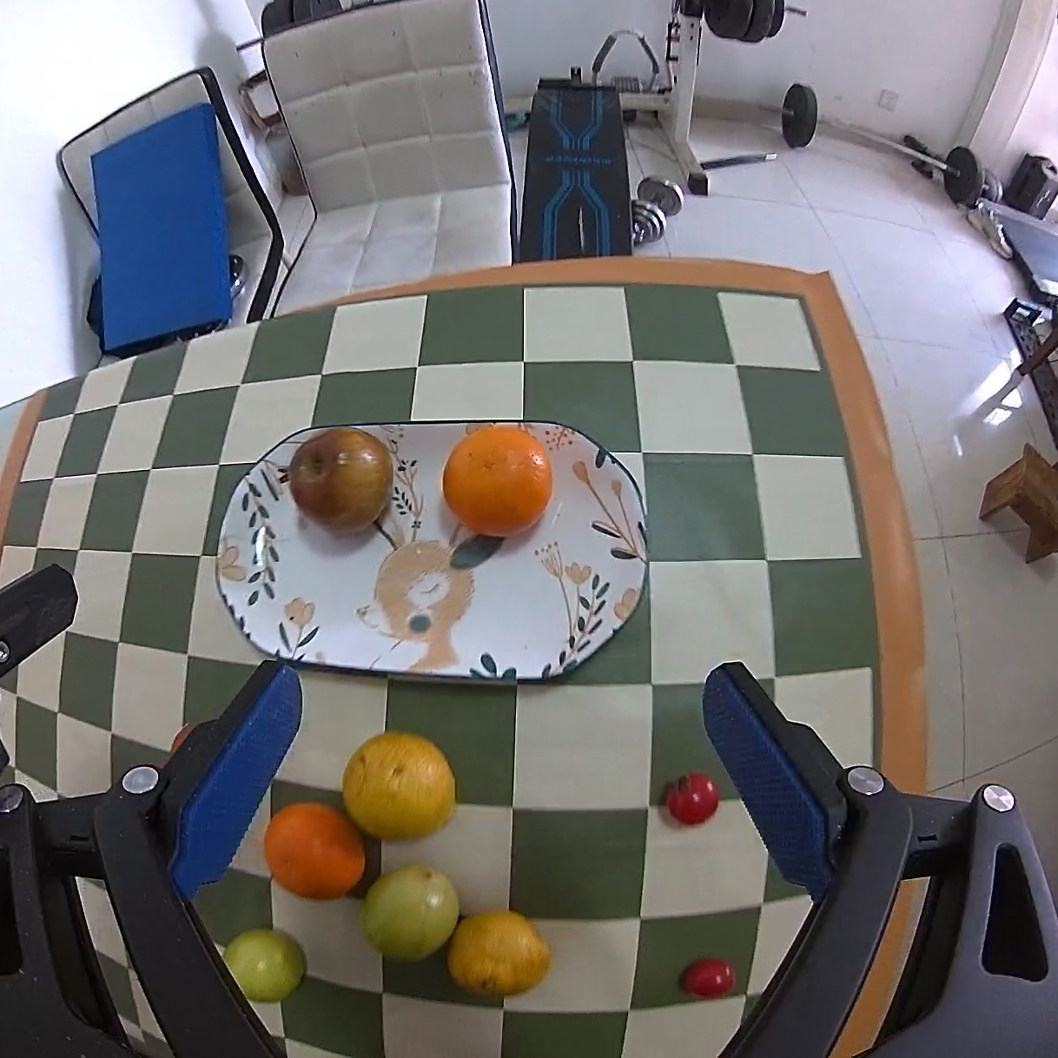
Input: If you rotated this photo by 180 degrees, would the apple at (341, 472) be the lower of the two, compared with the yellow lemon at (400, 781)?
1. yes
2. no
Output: 1
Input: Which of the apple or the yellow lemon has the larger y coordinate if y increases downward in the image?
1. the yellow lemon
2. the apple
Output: 1
